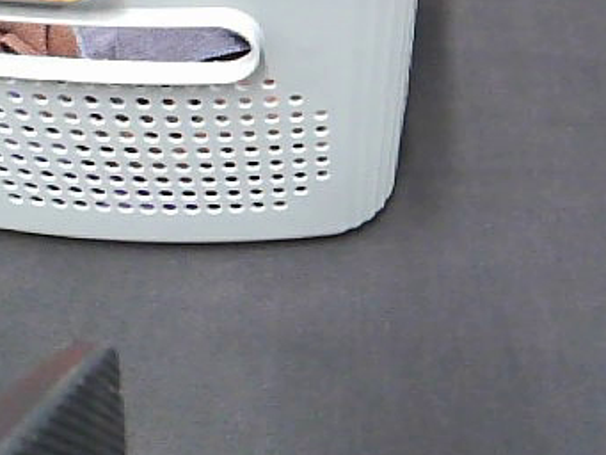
Measured from the camera, the grey perforated basket at pixel (166,118) is 361 millimeters away.
Measured from the camera, point (95,162) is 389 millimeters away.
Measured from the camera, point (590,388) is 391 millimeters away.
